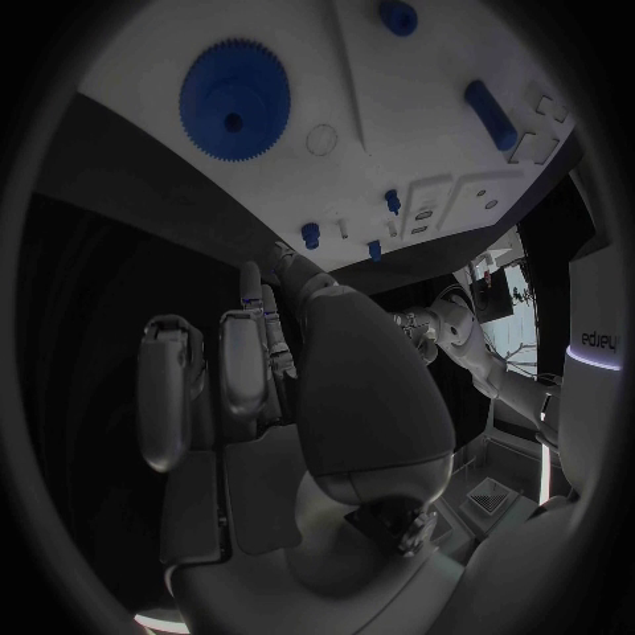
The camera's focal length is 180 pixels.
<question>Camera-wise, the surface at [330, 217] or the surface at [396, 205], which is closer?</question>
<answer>The surface at [396, 205].</answer>
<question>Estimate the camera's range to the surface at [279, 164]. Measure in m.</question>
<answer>0.116 metres.</answer>
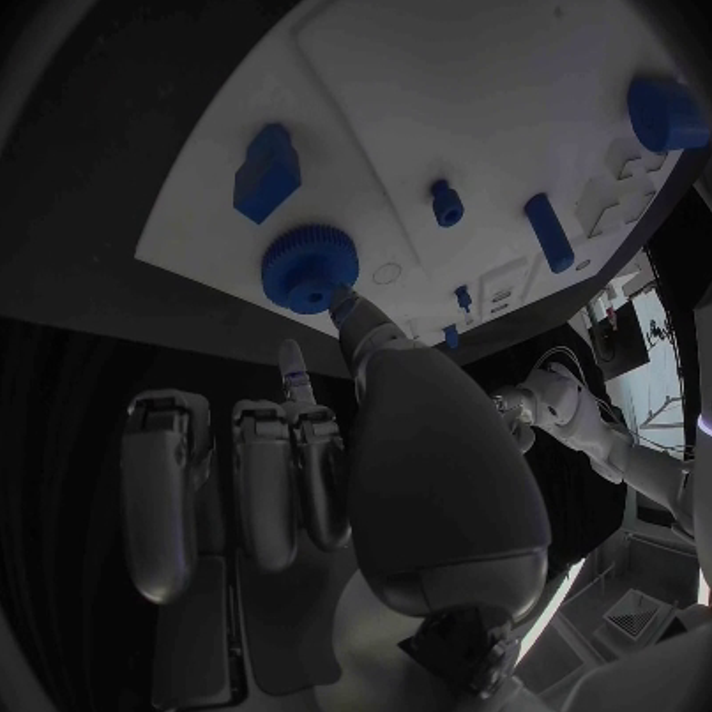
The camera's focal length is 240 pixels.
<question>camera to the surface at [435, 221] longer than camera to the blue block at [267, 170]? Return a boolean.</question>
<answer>True</answer>
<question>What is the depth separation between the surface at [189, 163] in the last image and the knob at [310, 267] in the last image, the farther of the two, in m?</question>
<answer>0.058 metres.</answer>
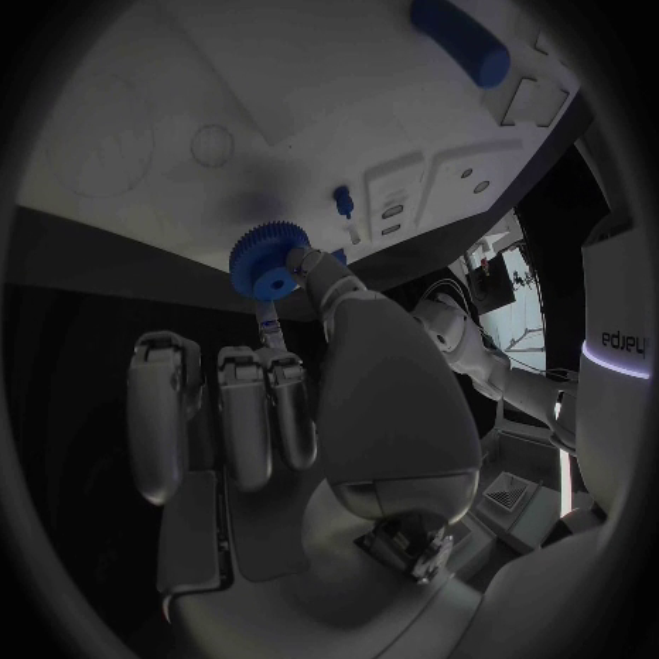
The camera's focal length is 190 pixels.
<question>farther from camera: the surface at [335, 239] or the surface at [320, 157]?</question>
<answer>The surface at [335, 239].</answer>
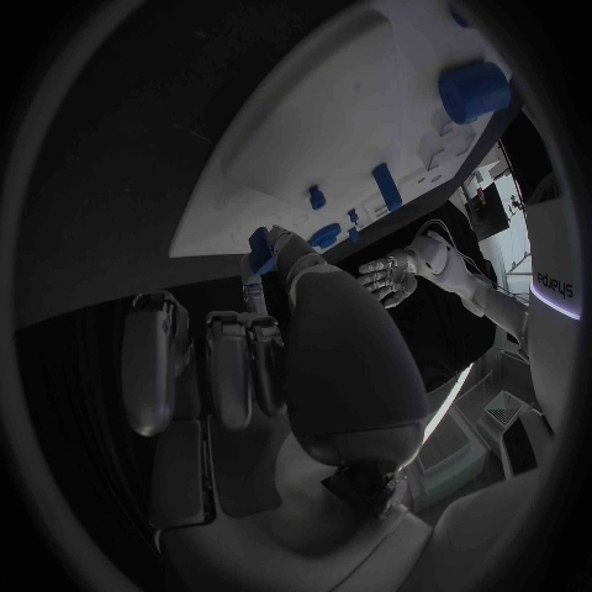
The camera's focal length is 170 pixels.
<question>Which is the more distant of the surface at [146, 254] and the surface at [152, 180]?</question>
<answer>The surface at [146, 254].</answer>
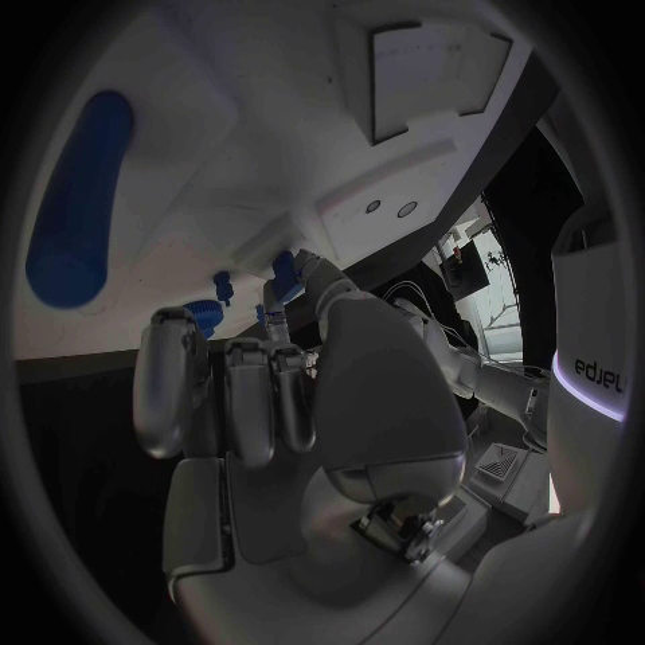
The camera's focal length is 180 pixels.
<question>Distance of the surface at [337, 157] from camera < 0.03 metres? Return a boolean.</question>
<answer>False</answer>
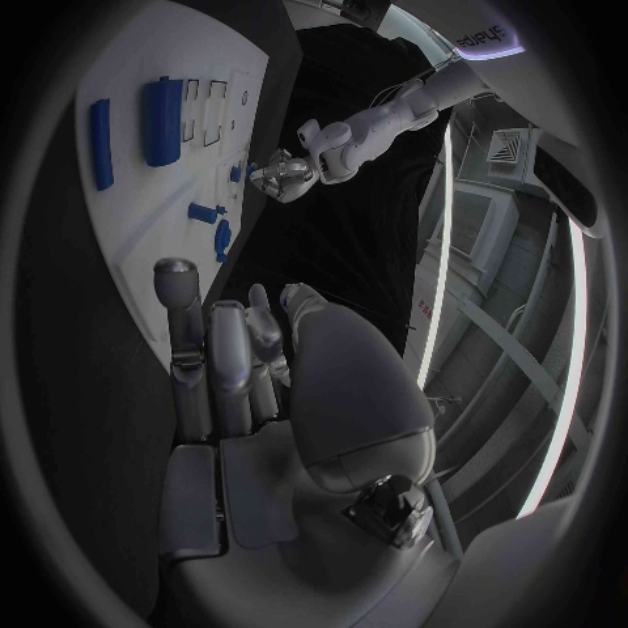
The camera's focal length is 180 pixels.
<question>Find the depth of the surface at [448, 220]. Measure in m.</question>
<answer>1.269 metres.</answer>
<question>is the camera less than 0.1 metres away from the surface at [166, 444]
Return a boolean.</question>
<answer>False</answer>
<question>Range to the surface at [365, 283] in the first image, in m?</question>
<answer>0.494 metres.</answer>
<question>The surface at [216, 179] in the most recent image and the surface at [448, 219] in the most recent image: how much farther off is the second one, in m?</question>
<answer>1.087 metres.</answer>
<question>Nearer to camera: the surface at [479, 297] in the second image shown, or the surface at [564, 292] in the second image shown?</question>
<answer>The surface at [479, 297] in the second image shown.</answer>
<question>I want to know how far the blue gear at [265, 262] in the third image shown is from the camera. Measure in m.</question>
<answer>0.119 metres.</answer>
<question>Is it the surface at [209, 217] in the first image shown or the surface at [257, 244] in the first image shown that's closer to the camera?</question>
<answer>The surface at [209, 217] in the first image shown.</answer>
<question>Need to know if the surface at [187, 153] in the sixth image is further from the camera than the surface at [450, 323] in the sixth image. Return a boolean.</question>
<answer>False</answer>
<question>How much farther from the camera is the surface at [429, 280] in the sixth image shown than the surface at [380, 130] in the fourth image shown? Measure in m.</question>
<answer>2.082 metres.</answer>
